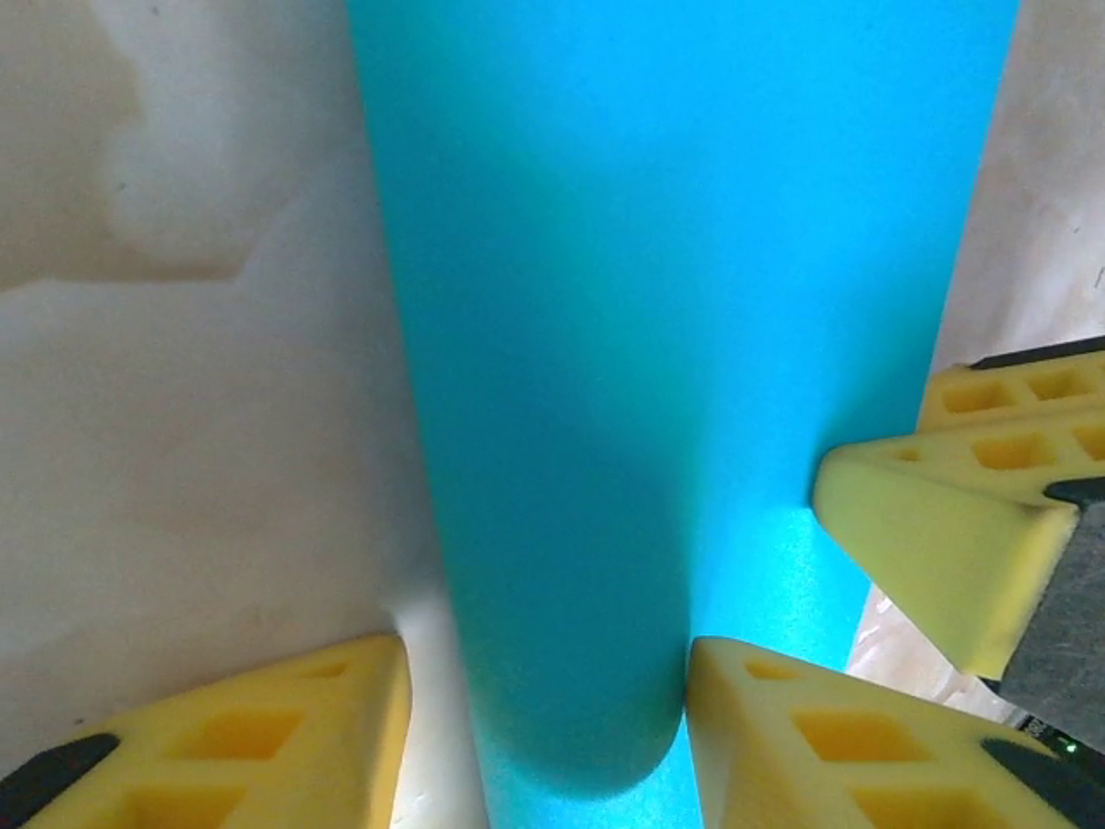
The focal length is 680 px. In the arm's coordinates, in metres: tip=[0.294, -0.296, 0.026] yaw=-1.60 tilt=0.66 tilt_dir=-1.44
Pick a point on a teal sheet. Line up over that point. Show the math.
Teal sheet: at (674, 220)
Where the gripper would land: (531, 654)
Gap right in the image: about 0.020 m
Gap up in the image: about 0.059 m
Image right, in the arm's axes = (cos(yaw), sin(yaw)) = (cos(-1.60), sin(-1.60)) = (-0.029, -1.000)
Image up, in the arm's axes = (-sin(yaw), cos(yaw)) = (1.000, -0.029)
Move = gap right * image right + gap up * image up = 0.020 * (-0.029, -1.000) + 0.059 * (1.000, -0.029) = (0.058, -0.022) m
Target = tip + move = (0.294, -0.296) + (0.058, -0.022) = (0.352, -0.318) m
Distance to move = sqrt(0.058^2 + (-0.022)^2) = 0.062 m
Already lined up (within 0.02 m)? 0.062 >= 0.02, so no
